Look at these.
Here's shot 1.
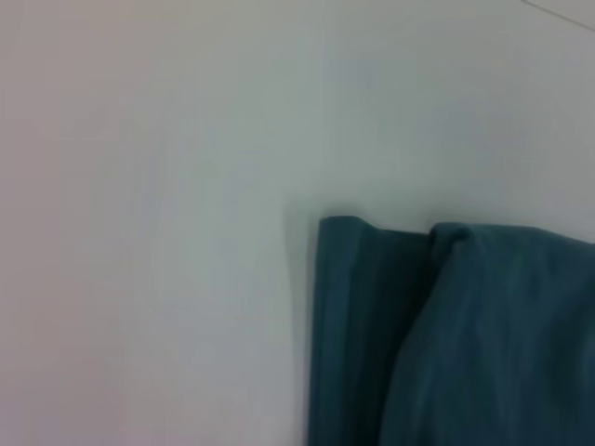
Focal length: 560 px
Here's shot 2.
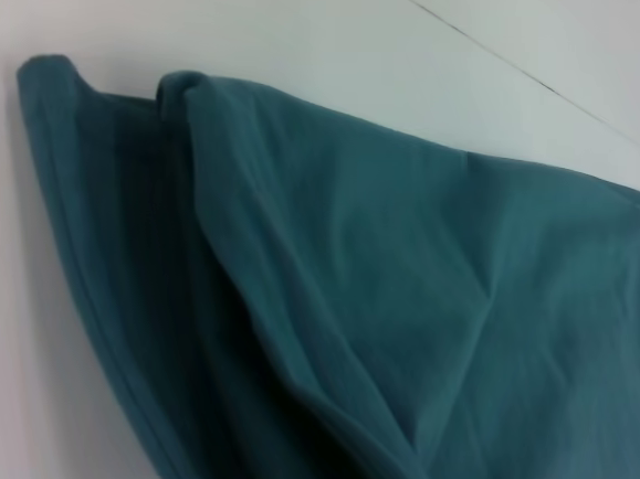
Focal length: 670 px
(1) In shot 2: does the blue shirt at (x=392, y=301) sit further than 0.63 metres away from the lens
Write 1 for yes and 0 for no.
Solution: 0
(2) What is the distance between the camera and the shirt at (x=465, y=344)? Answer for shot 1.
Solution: About 0.218 metres.
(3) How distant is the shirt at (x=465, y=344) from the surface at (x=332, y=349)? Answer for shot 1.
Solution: About 0.052 metres, straight-line.
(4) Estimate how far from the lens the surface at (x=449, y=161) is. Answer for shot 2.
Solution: It's roughly 0.341 metres from the lens.
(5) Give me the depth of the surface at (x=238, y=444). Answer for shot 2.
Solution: Roughly 0.212 metres.
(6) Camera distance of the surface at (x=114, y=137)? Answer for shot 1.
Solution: 0.211 metres.
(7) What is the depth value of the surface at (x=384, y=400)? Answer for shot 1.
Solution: Roughly 0.210 metres.
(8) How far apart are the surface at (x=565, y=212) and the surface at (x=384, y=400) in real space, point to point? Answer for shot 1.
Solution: Around 0.144 metres, point to point.
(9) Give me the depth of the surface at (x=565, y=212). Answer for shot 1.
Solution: 0.283 metres or so.
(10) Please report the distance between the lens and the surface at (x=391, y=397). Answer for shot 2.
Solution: About 0.242 metres.
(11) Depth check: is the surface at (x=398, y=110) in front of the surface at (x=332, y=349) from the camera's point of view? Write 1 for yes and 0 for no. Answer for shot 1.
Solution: 0
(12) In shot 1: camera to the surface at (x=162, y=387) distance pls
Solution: Close to 0.189 metres.
